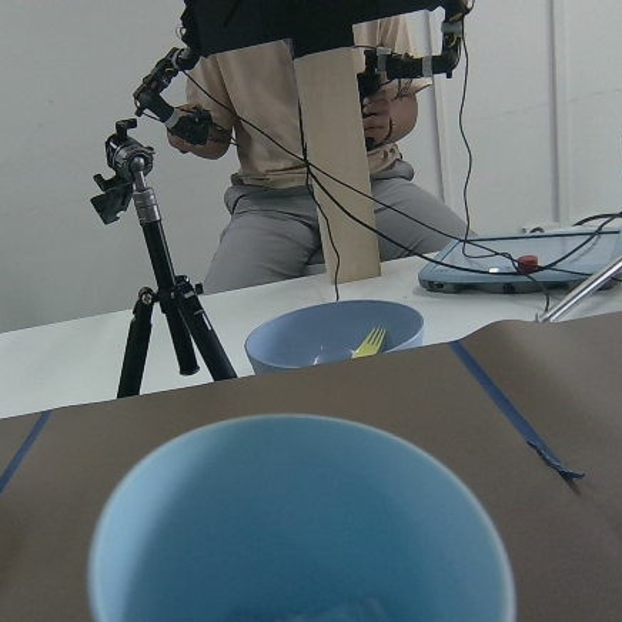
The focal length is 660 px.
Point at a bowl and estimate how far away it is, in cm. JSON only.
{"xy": [320, 334], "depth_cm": 80.5}
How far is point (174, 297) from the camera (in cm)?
67.8
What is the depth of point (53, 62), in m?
2.235
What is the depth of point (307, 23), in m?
1.063
